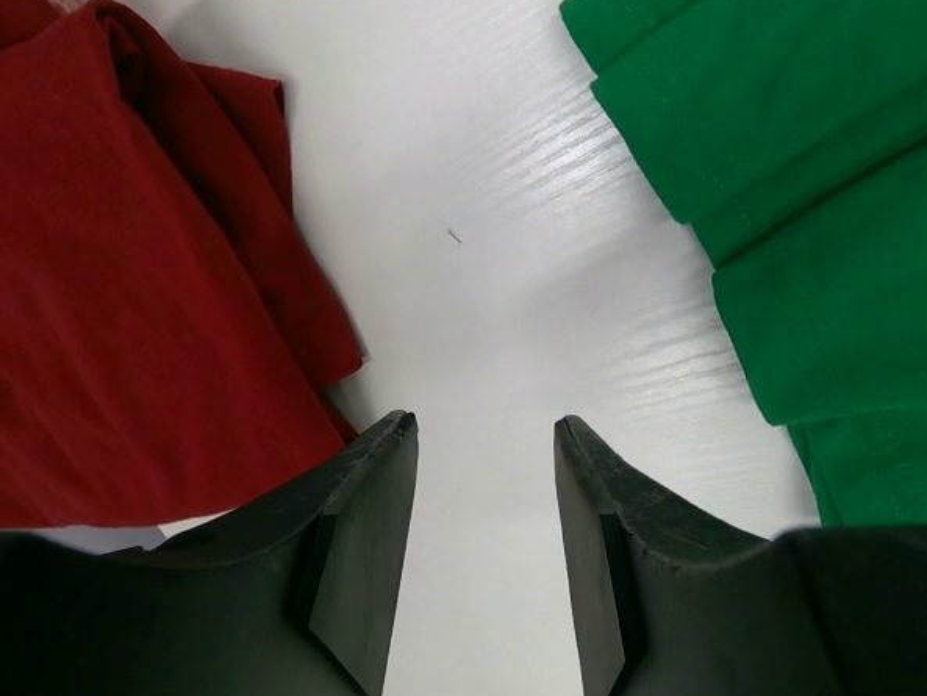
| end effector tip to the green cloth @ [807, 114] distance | 11.0 centimeters |
